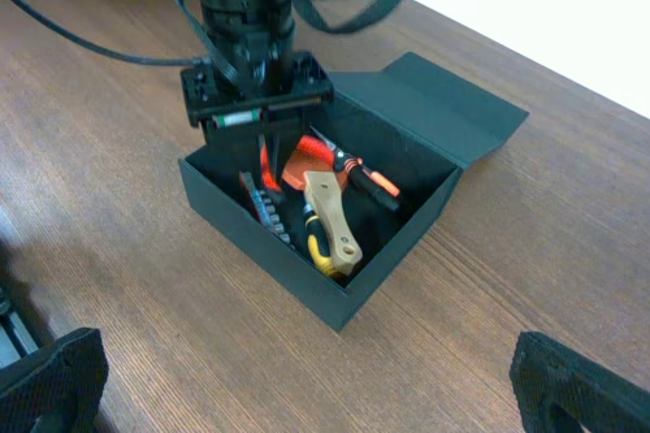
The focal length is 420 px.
the box at [411, 118] sideways correction ... 4 in right
